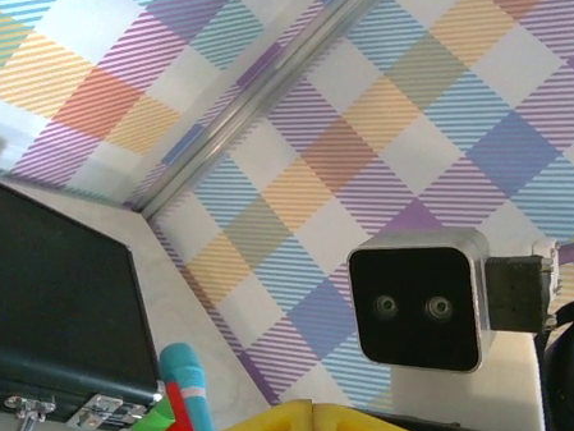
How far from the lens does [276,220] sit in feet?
2.610

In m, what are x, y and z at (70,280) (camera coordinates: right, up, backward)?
(-0.189, -0.058, -0.445)

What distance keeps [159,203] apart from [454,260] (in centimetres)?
75.8

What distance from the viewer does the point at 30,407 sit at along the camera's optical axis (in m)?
0.360

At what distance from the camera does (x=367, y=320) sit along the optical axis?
0.168 m

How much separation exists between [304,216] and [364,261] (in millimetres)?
616

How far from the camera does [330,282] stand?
0.747 metres

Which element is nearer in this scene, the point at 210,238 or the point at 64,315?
the point at 64,315

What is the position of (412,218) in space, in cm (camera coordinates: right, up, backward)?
(18.0, -0.4, -71.5)

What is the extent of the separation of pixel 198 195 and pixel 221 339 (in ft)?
0.846

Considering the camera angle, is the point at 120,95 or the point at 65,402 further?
the point at 120,95

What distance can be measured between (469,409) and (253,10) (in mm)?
652

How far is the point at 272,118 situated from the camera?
2.702 ft

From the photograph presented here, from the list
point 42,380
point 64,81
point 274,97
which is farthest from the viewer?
point 274,97

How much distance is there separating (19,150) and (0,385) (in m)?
0.370

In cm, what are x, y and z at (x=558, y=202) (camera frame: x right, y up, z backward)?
(35.8, 1.7, -64.5)

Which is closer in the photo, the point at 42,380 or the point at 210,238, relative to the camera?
the point at 42,380

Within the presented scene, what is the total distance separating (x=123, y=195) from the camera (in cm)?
82.5

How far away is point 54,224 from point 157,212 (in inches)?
15.04

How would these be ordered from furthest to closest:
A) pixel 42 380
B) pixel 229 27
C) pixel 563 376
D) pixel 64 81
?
pixel 229 27
pixel 64 81
pixel 42 380
pixel 563 376

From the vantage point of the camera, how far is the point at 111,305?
0.464m

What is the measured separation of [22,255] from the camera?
0.420 metres

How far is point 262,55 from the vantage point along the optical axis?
786 mm
